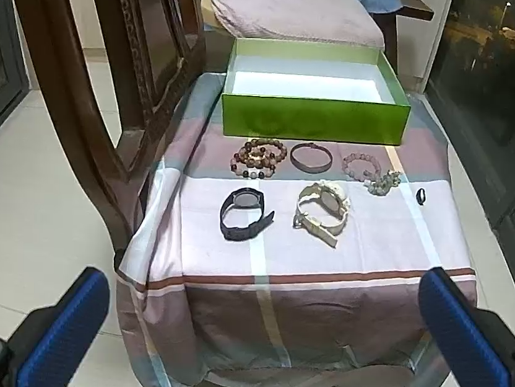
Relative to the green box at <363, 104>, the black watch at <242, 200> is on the left in the image.
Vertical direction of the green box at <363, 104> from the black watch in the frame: up
